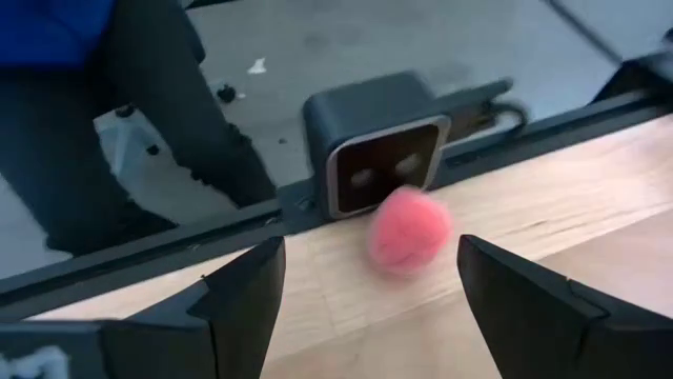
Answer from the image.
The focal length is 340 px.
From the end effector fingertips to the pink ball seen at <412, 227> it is 0.8 in.
